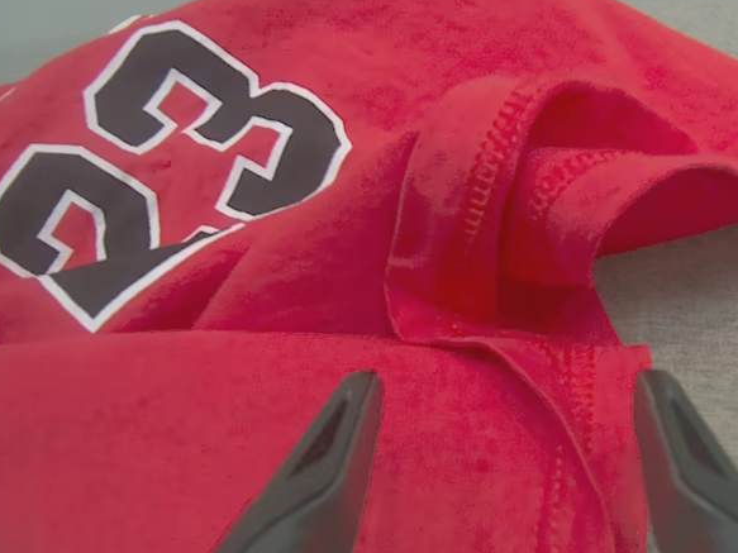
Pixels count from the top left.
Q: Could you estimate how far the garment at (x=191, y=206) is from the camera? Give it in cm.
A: 18.1 cm
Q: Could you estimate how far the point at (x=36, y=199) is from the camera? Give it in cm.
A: 18.8 cm
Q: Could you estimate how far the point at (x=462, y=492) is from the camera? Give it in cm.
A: 10.9 cm
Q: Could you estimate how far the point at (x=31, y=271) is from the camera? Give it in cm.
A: 18.4 cm
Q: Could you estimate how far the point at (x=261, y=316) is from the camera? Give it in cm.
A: 14.8 cm
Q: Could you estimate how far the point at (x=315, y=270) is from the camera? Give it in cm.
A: 14.5 cm
